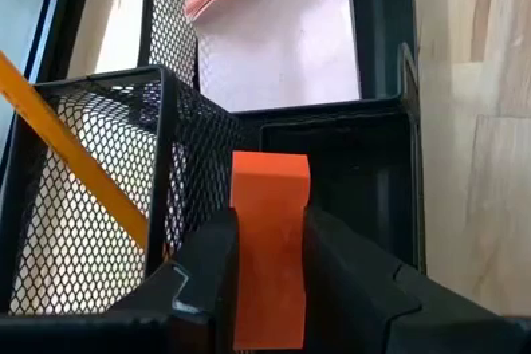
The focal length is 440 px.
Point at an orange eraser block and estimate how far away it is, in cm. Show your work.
Location: (270, 189)
Edges: (270, 153), (270, 347)
Span in the image = 347 − 153 = 194 px
Physical span ≈ 4.5 cm
Depth = focal length × physical span ÷ span in the image = 440 × 4.5 ÷ 194 = 10.2 cm
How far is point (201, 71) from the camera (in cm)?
21.9
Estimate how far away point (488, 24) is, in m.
0.17
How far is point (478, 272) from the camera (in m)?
0.15
